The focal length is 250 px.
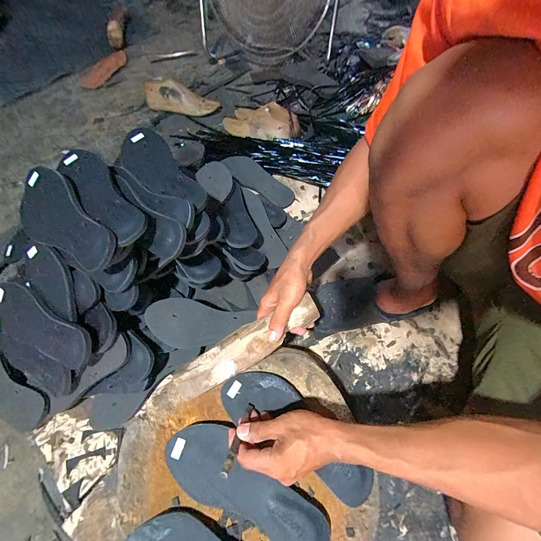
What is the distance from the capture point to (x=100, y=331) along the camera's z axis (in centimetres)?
41.7

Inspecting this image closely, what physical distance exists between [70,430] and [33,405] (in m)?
0.077

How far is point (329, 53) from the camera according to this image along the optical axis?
3.160 feet

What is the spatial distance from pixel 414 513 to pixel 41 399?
2.140 feet

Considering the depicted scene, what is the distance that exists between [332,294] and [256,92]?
2.772 ft

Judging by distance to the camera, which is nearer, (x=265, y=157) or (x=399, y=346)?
(x=399, y=346)

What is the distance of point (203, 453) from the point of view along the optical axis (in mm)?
364

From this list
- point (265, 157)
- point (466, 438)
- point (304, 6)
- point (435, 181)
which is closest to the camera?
point (435, 181)

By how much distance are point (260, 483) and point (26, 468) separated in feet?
1.369

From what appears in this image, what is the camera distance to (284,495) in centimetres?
34.1

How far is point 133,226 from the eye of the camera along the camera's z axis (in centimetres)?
37.7

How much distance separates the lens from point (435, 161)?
0.643ft

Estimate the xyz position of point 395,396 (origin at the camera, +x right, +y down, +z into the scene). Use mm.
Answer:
(235, 237, 469)

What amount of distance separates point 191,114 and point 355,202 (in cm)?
68.4

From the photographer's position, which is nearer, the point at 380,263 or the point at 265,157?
the point at 380,263

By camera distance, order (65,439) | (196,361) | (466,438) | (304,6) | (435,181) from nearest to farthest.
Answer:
(435,181)
(466,438)
(196,361)
(65,439)
(304,6)

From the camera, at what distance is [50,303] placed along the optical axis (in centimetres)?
41.7

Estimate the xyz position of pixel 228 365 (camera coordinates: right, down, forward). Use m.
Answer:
(-0.064, 0.143, 0.376)

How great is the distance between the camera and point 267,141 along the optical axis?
748 millimetres

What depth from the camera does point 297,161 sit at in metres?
0.717

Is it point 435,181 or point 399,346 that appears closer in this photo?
point 435,181

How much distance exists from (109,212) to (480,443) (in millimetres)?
542

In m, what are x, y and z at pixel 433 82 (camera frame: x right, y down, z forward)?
(0.118, -0.136, 0.181)
